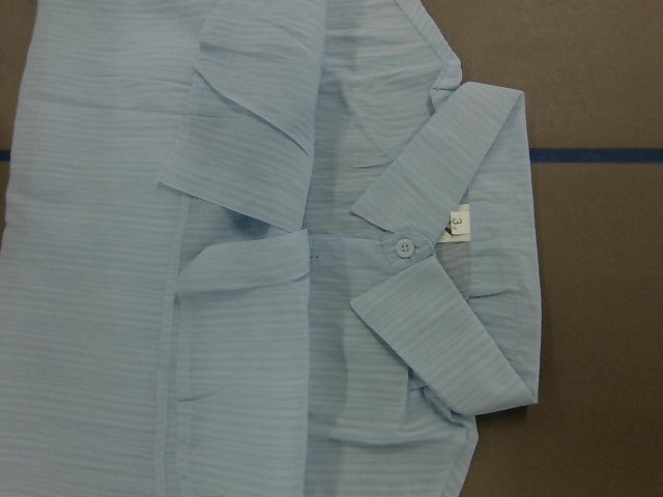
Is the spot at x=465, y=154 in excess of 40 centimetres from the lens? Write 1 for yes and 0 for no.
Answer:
0
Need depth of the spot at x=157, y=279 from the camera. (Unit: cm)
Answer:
Approx. 33.8 centimetres.
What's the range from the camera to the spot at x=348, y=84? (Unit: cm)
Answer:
Approx. 34.6 centimetres.
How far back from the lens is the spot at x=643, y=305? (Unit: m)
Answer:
Approx. 0.287 metres.
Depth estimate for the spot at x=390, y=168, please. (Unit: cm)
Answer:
Approx. 32.7 centimetres.
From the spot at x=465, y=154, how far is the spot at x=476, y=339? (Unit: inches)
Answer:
Approx. 4.7 inches.
